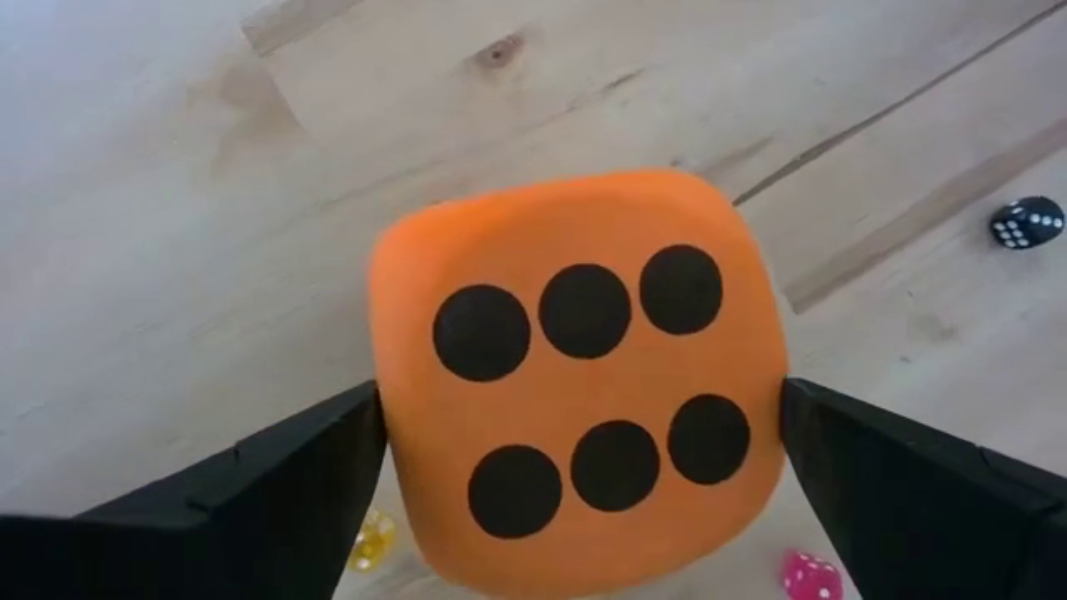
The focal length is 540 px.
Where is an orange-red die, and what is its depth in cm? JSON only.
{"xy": [579, 344], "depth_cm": 9.8}
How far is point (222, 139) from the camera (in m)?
0.171
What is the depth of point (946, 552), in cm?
6.9
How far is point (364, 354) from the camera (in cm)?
17.6
